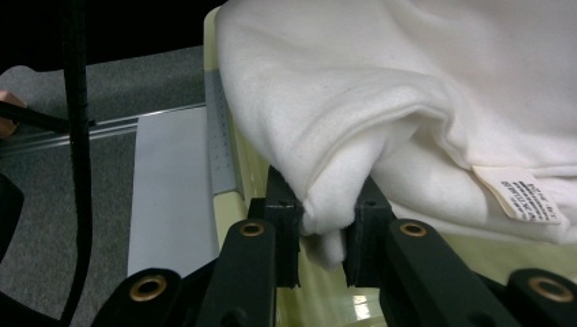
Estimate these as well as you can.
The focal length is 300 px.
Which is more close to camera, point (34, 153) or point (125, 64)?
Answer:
Point (34, 153)
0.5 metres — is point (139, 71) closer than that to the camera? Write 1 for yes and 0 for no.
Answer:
0
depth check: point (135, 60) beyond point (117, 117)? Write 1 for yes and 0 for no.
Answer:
1
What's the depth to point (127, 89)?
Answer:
1.25 metres
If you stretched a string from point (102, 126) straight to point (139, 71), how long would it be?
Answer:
0.33 metres
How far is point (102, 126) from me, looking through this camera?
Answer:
1.14 metres
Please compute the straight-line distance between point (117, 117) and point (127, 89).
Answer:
0.17 metres
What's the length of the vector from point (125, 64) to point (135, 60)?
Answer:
0.05 metres
